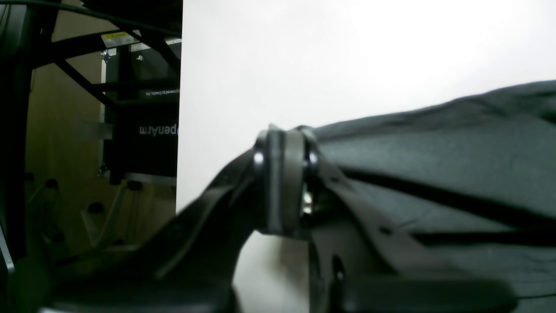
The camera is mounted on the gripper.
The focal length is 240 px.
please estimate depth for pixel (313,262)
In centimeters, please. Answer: 20
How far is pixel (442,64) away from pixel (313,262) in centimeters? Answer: 18
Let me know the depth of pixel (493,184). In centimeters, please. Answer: 14
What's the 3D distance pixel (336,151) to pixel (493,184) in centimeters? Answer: 10
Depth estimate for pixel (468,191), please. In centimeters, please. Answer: 15
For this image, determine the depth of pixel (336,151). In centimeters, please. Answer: 16
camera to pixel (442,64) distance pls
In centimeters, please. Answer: 17
